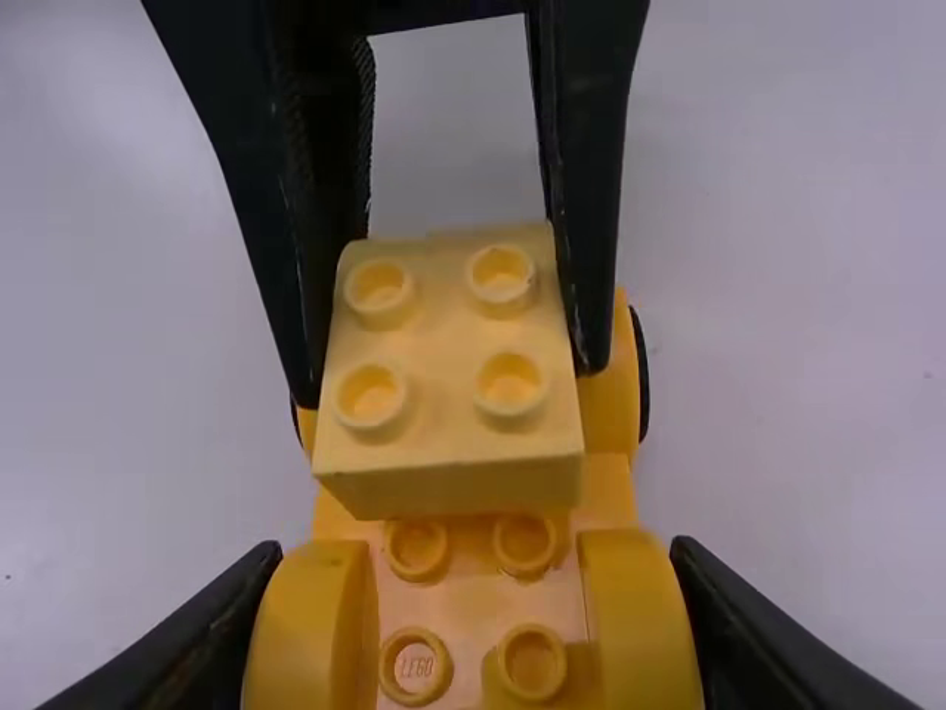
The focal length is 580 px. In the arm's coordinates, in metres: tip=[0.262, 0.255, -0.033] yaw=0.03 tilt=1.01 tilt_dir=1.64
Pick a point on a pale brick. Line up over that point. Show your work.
Pale brick: at (451, 377)
Spot straight below the gripper: (479, 574)
Error right in the picture ≈ -0.001 m
Error up in the picture ≈ 0.018 m
Picture right, in the arm's axes = (cos(yaw), sin(yaw)) = (cos(0.03), sin(0.03)) = (1.000, 0.030)
Picture up, in the arm's axes = (-sin(yaw), cos(yaw)) = (-0.030, 1.000)
Move = error right · picture right + error up · picture up = -0.001 · (1.000, 0.030) + 0.018 · (-0.030, 1.000) = (-0.002, 0.018) m
Goal = tip + move = (0.262, 0.255) + (-0.002, 0.018) = (0.260, 0.273) m
Distance to move = √((-0.002)² + 0.018²) = 0.018 m
Lined up before moving (within 0.02 m)? 0.018 < 0.02, so yes
